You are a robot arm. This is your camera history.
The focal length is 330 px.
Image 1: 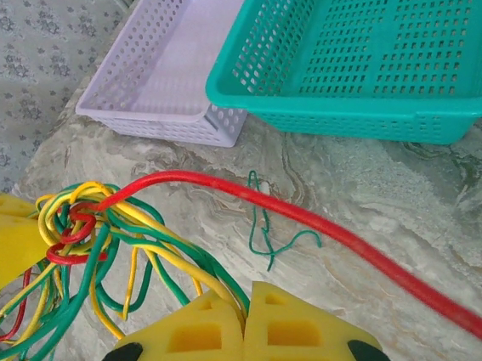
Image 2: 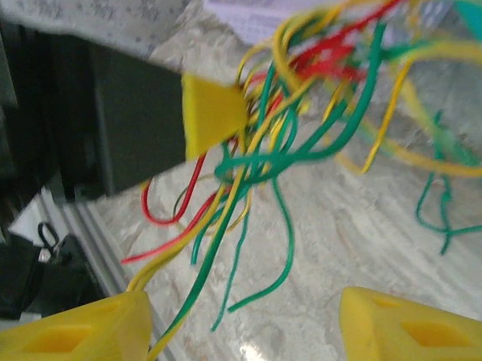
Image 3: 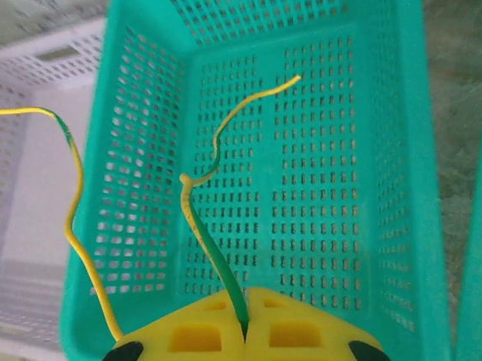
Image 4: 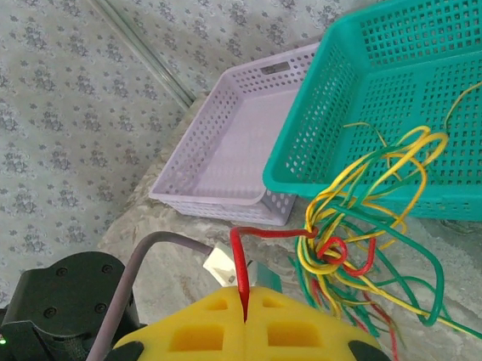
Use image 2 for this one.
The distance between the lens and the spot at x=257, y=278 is thirty centimetres.
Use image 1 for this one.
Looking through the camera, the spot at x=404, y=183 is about thirty-one centimetres away.
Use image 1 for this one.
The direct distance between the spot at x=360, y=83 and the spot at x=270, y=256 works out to twenty-two centimetres.
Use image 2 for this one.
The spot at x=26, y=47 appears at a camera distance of ten centimetres.
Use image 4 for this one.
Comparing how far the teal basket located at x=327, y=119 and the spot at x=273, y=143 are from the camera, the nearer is the teal basket located at x=327, y=119.
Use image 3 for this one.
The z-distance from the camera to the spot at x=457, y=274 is twenty-five centimetres.
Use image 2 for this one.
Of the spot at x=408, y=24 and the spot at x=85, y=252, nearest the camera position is the spot at x=408, y=24.
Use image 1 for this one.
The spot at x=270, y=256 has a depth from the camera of thirty-four centimetres.
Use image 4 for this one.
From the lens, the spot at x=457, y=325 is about twenty-nine centimetres away.
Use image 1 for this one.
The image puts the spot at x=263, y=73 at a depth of thirty-nine centimetres.
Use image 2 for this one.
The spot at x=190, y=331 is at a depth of thirty-two centimetres.
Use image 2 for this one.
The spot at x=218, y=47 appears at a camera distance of fifty centimetres.
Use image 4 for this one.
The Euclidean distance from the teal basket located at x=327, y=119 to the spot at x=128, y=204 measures fifty centimetres.
